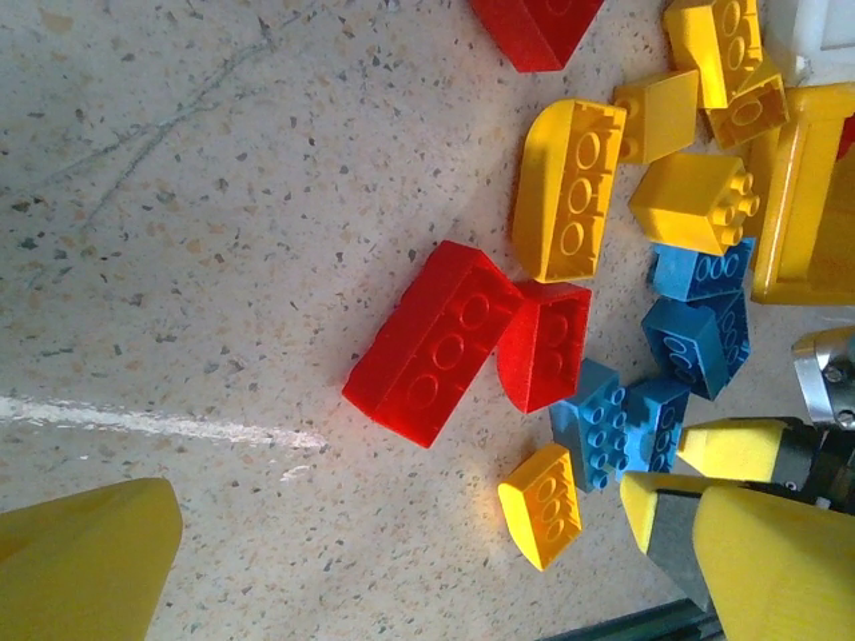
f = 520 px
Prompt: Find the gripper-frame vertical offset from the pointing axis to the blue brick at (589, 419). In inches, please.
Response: down 3.1

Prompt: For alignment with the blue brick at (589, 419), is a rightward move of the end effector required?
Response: yes

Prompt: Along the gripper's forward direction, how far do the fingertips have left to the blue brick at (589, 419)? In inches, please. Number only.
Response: 5.0

